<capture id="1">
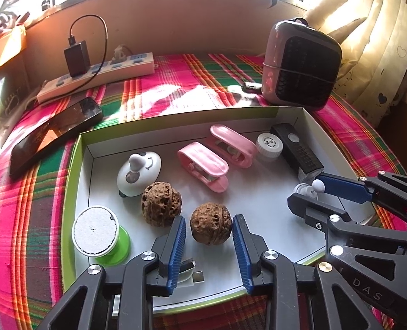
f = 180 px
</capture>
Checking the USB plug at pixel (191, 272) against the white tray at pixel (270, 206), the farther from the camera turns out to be the white tray.
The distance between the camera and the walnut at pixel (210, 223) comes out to 4.2 inches.
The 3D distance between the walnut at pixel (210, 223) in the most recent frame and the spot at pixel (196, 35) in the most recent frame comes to 18.4 inches.
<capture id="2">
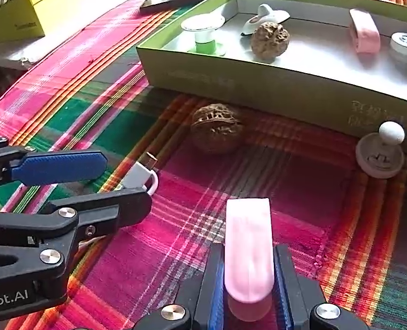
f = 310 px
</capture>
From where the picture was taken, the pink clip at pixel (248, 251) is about 4.2 inches away.
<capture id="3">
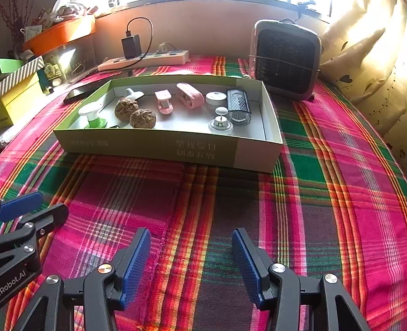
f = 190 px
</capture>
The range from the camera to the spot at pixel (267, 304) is 2.3 inches.
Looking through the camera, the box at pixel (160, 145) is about 6.5 inches away.
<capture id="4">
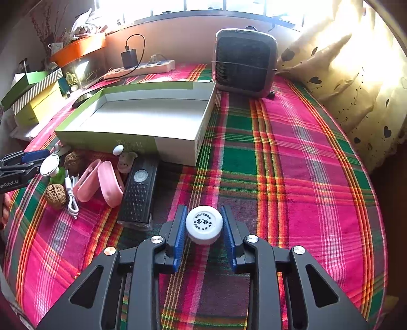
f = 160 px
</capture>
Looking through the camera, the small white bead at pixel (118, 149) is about 5.2 inches away.
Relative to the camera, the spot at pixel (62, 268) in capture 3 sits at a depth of 3.9 inches.
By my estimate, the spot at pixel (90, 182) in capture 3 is 6.3 inches from the camera.
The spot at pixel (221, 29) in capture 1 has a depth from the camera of 15.2 inches.
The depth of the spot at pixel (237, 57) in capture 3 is 20.0 inches.
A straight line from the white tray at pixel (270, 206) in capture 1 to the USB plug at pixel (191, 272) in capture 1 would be 3.4 inches long.
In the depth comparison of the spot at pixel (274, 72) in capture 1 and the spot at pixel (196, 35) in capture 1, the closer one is the spot at pixel (274, 72) in capture 1.
